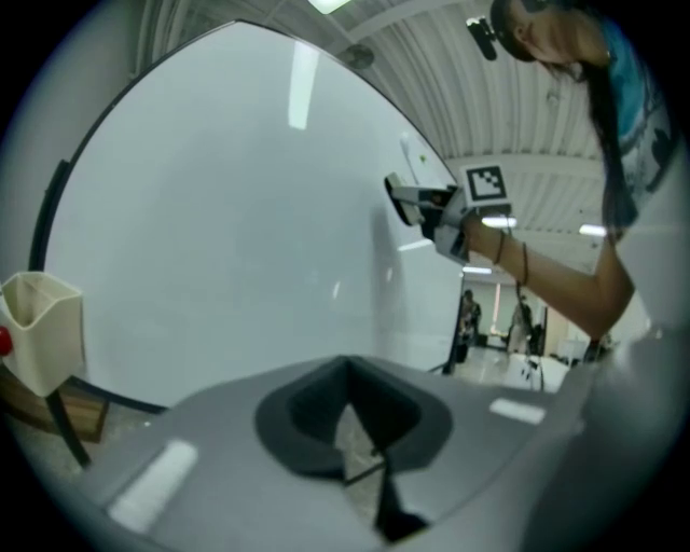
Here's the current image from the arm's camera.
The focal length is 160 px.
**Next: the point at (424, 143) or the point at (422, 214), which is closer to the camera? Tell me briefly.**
The point at (422, 214) is closest.

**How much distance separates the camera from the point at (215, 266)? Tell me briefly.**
I'd say 18.1 cm.

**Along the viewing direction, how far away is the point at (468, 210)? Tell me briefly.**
About 18.7 cm.

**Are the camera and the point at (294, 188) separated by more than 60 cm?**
no

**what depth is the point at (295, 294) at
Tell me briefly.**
Approximately 24.6 cm.

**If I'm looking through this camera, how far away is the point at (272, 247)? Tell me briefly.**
Maybe 22.4 cm.

